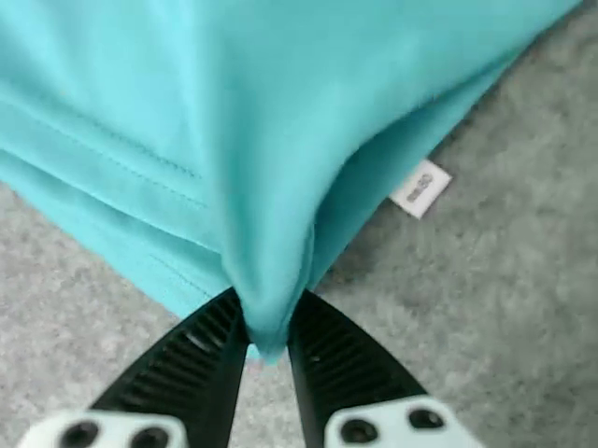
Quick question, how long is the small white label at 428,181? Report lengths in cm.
I'd guess 1.6 centimeters.
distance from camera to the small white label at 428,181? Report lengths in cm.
The depth is 12.5 centimeters.
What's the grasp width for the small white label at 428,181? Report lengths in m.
The small white label at 428,181: about 0.011 meters.
